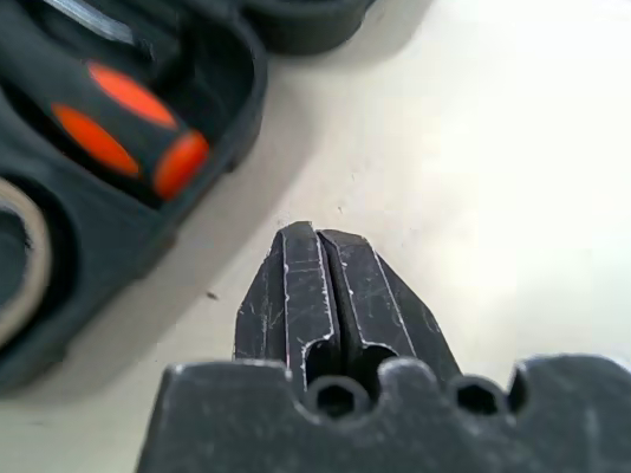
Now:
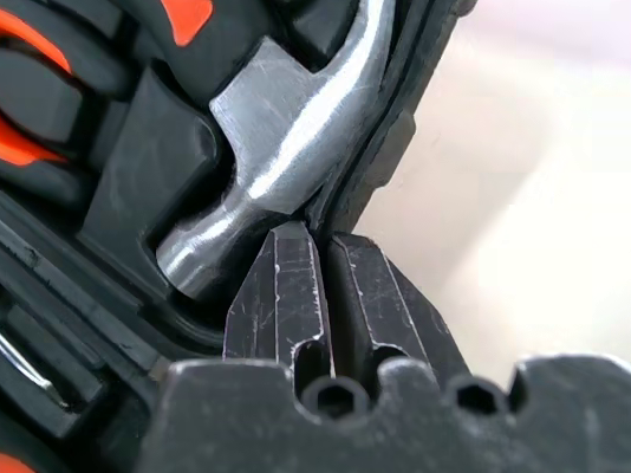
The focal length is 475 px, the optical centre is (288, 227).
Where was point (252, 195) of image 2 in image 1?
out of view
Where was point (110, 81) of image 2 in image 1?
out of view
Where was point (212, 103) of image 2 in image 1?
out of view
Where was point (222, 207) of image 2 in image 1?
out of view
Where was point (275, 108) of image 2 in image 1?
out of view
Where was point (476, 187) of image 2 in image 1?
[439, 35]
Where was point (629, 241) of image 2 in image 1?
[557, 101]
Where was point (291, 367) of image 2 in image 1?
on the gripper
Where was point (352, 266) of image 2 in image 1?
on the gripper
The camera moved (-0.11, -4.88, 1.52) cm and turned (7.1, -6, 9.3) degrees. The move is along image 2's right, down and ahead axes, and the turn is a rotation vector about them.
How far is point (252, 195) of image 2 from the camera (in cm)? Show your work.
In image 1: out of view, so can't triangulate
Depth: about 9.4 cm
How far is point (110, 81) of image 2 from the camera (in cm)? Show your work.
In image 1: out of view, so can't triangulate
Depth: about 11.4 cm
